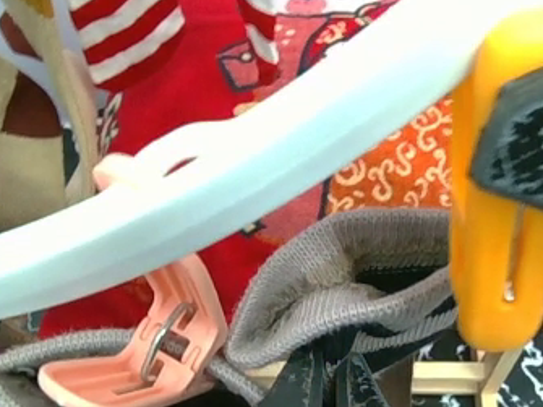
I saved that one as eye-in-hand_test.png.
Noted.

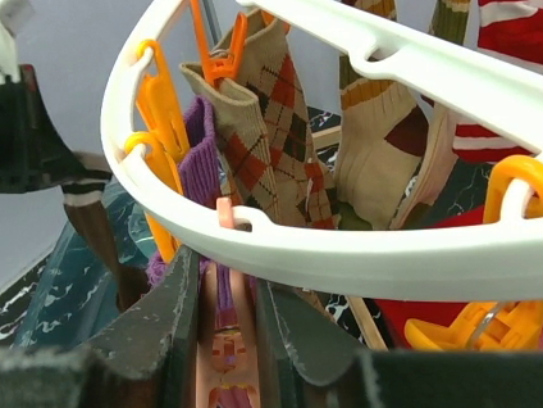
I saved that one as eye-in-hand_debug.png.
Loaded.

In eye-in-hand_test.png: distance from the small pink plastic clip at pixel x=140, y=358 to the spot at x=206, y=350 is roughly 0.017 m
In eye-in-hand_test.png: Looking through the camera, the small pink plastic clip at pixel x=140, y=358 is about 0.140 m away.
